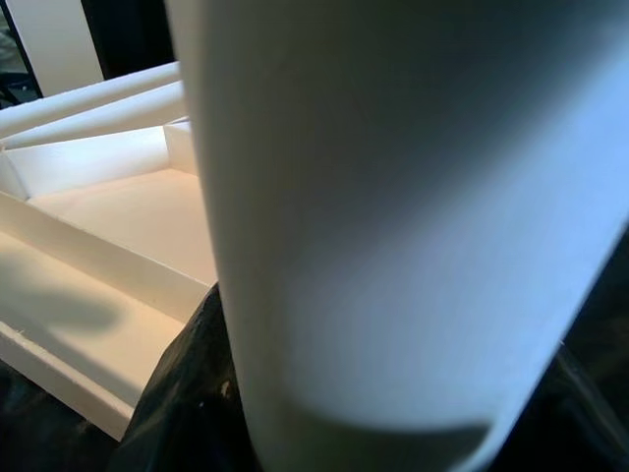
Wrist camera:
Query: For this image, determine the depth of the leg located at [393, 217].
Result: 47 mm
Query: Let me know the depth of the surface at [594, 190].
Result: 48 mm
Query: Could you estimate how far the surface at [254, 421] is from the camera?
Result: 62 mm
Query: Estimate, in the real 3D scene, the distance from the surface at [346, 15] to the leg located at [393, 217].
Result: 22 mm
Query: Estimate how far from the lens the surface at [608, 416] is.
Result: 57 mm
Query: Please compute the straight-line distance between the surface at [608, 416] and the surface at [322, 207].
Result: 51 mm
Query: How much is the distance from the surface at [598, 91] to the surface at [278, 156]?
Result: 35 mm
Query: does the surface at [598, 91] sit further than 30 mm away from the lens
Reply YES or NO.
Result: YES
